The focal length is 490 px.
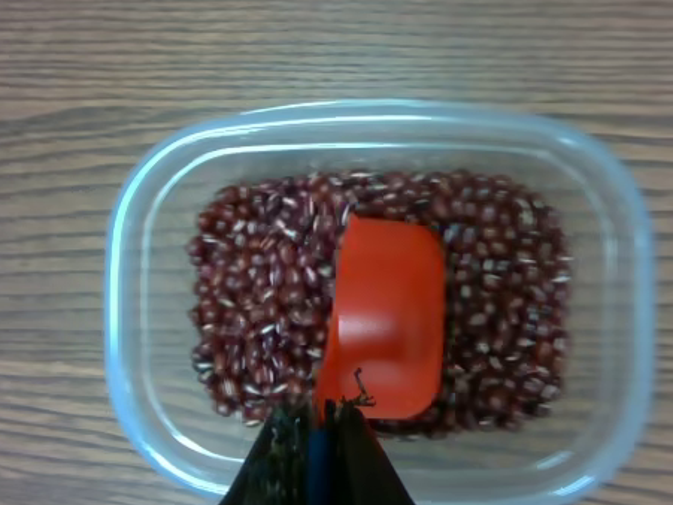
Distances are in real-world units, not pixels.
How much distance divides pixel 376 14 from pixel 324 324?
0.455 ft

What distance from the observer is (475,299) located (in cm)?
16.4

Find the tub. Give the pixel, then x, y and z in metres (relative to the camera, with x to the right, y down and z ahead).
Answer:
[142, 211], at (-0.058, -0.012, 0.145)

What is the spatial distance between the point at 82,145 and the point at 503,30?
194 millimetres

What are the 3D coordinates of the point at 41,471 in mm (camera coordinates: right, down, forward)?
(-137, 102, 222)

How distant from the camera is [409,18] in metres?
0.211

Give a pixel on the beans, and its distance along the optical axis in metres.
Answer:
(255,286), 0.169 metres

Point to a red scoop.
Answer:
[384, 323]

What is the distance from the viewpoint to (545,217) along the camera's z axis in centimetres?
16.3

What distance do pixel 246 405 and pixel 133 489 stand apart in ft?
0.312

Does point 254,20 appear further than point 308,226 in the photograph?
Yes

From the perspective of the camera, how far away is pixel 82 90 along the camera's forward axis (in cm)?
22.1

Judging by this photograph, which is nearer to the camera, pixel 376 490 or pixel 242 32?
pixel 376 490

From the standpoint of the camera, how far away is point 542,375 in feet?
0.538

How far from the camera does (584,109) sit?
0.676 feet

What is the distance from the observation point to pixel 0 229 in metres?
0.223

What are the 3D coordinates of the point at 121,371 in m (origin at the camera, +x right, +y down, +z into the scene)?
(-0.064, 0.035, 0.144)

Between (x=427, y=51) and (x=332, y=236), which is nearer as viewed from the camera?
(x=332, y=236)

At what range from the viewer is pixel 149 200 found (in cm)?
14.6

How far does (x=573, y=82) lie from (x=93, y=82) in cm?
21.3
